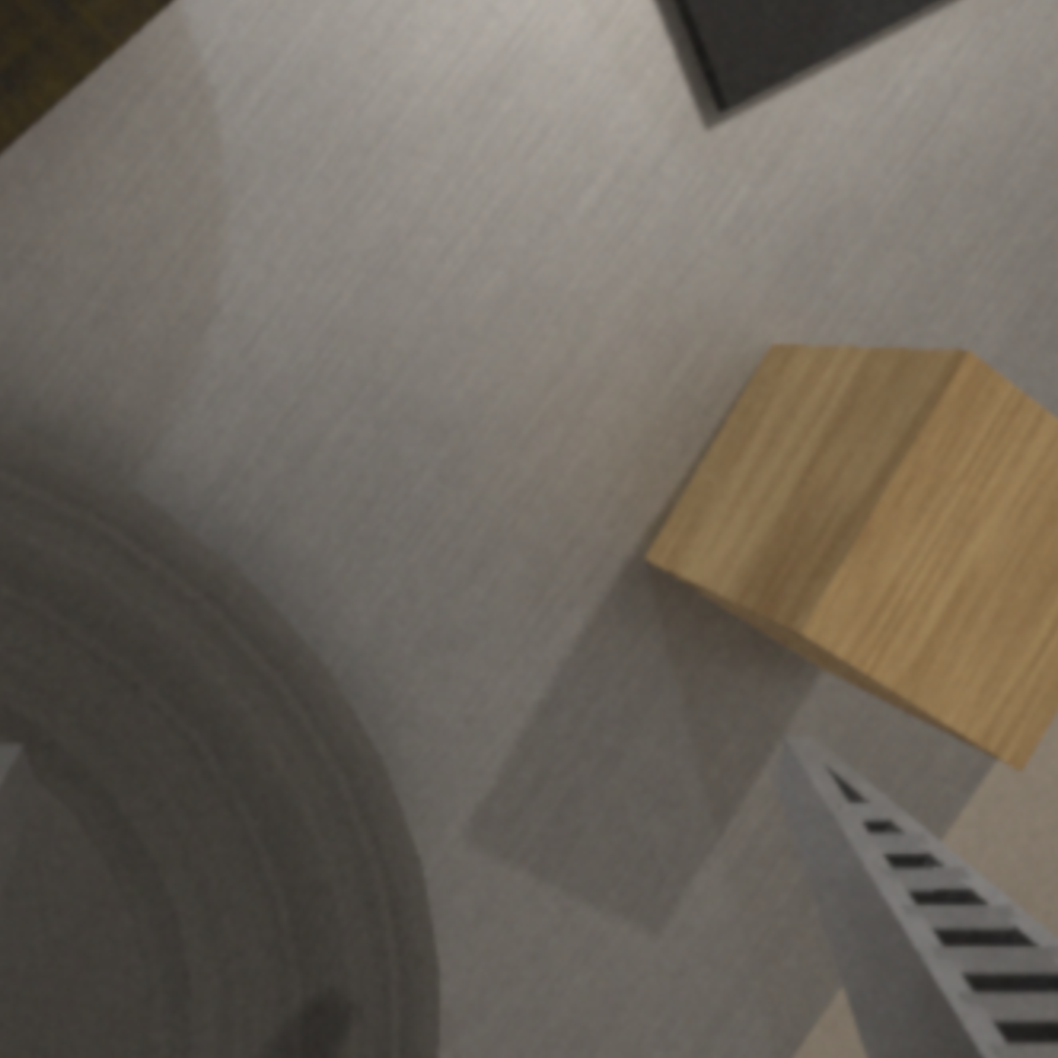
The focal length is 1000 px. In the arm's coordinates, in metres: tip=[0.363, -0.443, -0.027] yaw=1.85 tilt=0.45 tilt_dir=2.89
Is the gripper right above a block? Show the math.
Block: pixel (916, 533)
Going straight down, the gripper lands at: (321, 618)
Gap right in the picture ~ 0.084 m
Gap up in the picture ~ 0.021 m
Picture right, in the arm's axes = (cos(yaw), sin(yaw)) = (cos(1.85), sin(1.85)) = (-0.276, 0.961)
Picture up, in the arm's axes = (-sin(yaw), cos(yaw)) = (-0.961, -0.276)
Move = gap right * picture right + gap up * picture up = 0.084 * (-0.276, 0.961) + 0.021 * (-0.961, -0.276) = (-0.043, 0.075) m
Goal = tip + move = (0.363, -0.443) + (-0.043, 0.075) = (0.320, -0.368) m
Distance to move = sqrt((-0.043)**2 + 0.075**2) = 0.086 m
Lined up (within 0.02 m)? 0.086 >= 0.02, so no
